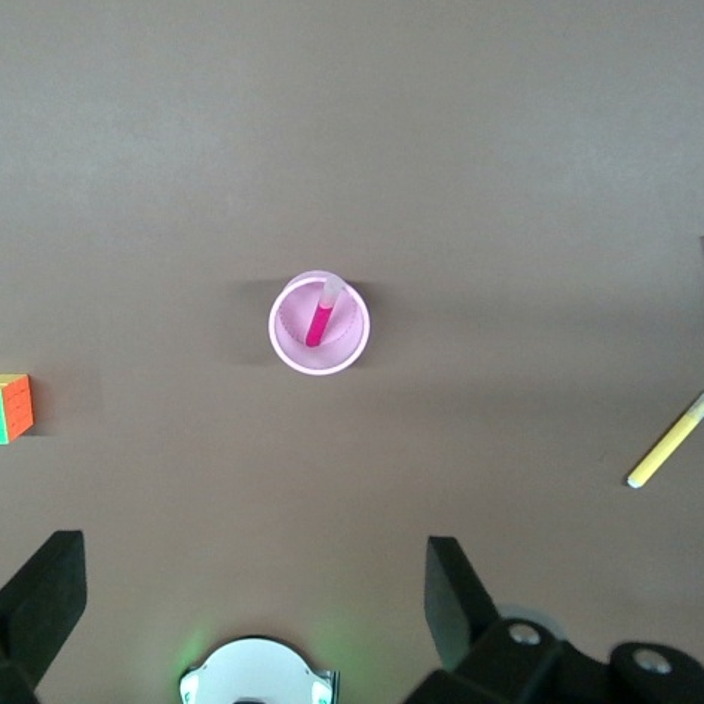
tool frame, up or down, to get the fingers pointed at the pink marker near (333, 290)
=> It's up.
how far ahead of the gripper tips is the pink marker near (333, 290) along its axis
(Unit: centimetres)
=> About 34.7 cm along the axis.
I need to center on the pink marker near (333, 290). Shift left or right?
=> Right!
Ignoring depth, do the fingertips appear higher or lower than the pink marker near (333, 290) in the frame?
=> The fingertips are lower in the frame.
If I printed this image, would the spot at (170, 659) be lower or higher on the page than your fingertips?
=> The spot at (170, 659) is lower in the image.
